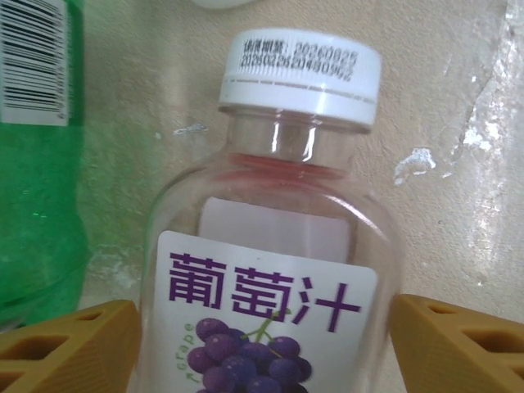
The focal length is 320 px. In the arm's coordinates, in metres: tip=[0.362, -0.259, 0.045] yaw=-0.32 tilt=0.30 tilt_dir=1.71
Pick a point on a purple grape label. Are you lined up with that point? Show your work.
Purple grape label: pixel (277, 325)
Spot straight below the gripper: (261, 310)
Error right in the picture ~ 0.006 m
Error up in the picture ~ 0.004 m
Picture right, in the arm's axes = (cos(yaw), sin(yaw)) = (cos(-0.32), sin(-0.32)) = (0.949, -0.315)
Picture up, in the arm's axes = (-sin(yaw), cos(yaw)) = (0.315, 0.949)
Move = error right * picture right + error up * picture up = 0.006 * (0.949, -0.315) + 0.004 * (0.315, 0.949) = (0.007, 0.002) m
Target = tip + move = (0.362, -0.259) + (0.007, 0.002) = (0.369, -0.257) m
Length of the move = sqrt(0.007**2 + 0.002**2) = 0.007 m
Lined up (within 0.02 m)? 0.007 < 0.02, so yes
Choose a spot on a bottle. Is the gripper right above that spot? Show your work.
Bottle: pixel (273, 266)
Spot straight below the gripper: (261, 310)
Error right in the picture ~ 0.005 m
Error up in the picture ~ 0.020 m
Picture right, in the arm's axes = (cos(yaw), sin(yaw)) = (cos(-0.32), sin(-0.32)) = (0.949, -0.315)
Picture up, in the arm's axes = (-sin(yaw), cos(yaw)) = (0.315, 0.949)
Move = error right * picture right + error up * picture up = 0.005 * (0.949, -0.315) + 0.020 * (0.315, 0.949) = (0.011, 0.017) m
Target = tip + move = (0.362, -0.259) + (0.011, 0.017) = (0.373, -0.242) m
Length of the move = sqrt(0.011**2 + 0.017**2) = 0.02025 m
Lined up (within 0.02 m)? 0.02025 >= 0.02, so no
